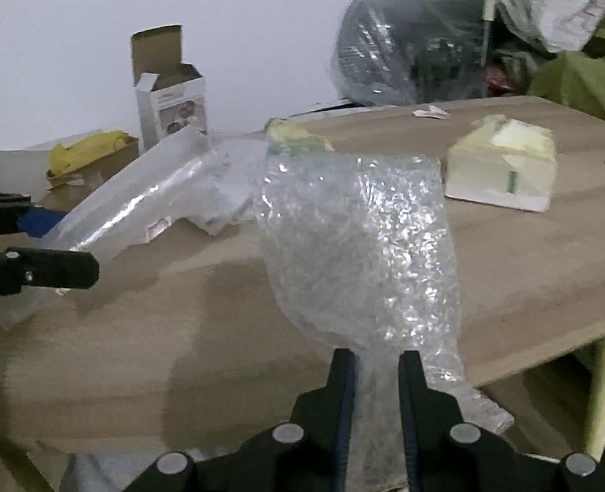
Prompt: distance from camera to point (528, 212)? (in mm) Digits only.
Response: 270

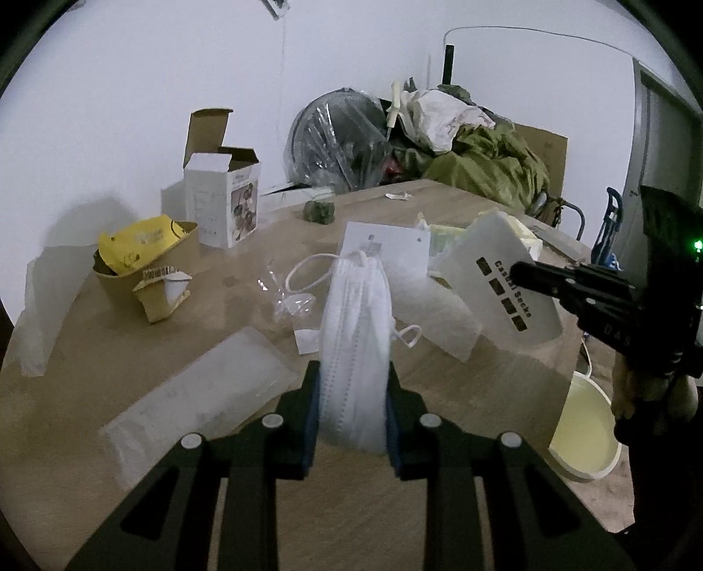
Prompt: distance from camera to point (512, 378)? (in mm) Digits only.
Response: 215

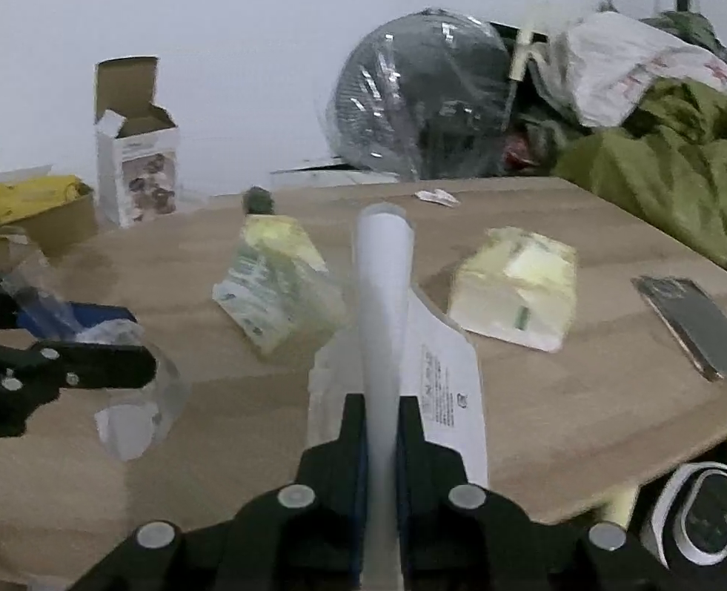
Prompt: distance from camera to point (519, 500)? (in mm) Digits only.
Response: 212

